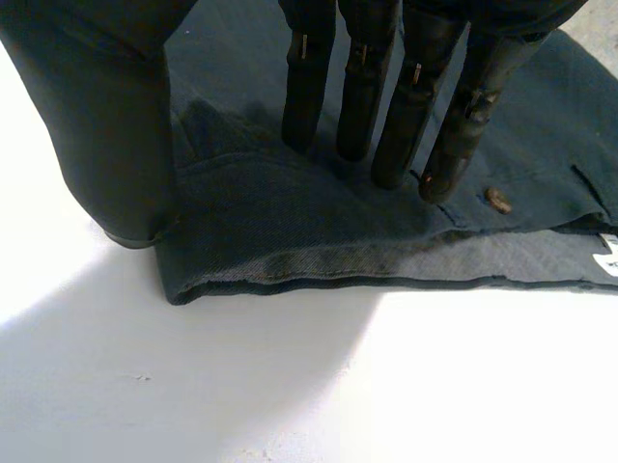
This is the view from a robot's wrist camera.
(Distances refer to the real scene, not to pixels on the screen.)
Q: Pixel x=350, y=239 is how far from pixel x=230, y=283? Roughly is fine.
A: It's about 5cm.
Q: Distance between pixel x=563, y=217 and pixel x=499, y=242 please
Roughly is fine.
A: Somewhere around 6cm.
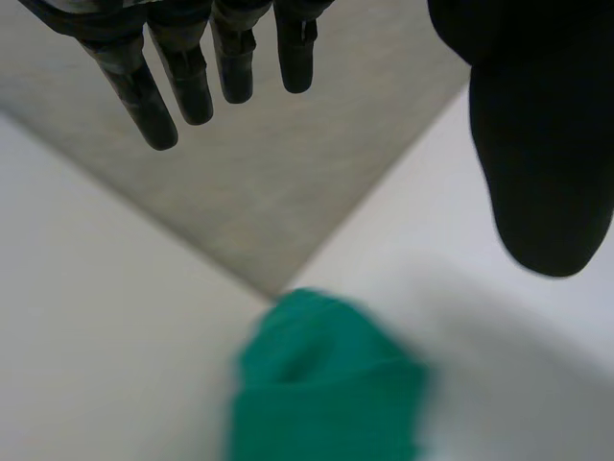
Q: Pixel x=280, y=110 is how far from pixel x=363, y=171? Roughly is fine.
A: It's about 17cm.
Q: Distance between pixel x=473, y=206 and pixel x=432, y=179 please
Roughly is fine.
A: Somewhere around 12cm.
